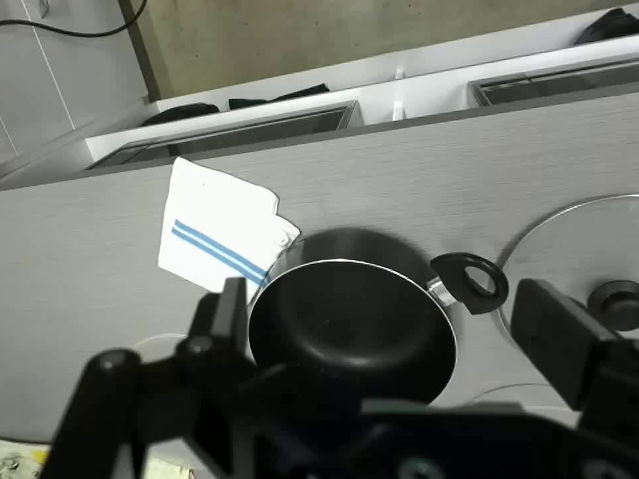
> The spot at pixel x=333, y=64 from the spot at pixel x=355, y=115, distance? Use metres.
Somewhere around 0.590 metres.
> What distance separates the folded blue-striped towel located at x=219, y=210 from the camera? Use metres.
It's about 0.648 metres away.
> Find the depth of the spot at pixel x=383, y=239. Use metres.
Its depth is about 0.602 metres.
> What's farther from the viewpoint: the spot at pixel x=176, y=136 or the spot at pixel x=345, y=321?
The spot at pixel x=176, y=136, I'd say.
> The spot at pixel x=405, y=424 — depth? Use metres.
It's roughly 0.093 metres from the lens.
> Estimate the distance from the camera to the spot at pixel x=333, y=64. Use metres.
1.466 metres or so.
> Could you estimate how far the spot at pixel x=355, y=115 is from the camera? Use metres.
About 0.950 metres.
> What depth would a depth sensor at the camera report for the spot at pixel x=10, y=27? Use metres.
Its depth is about 0.931 metres.
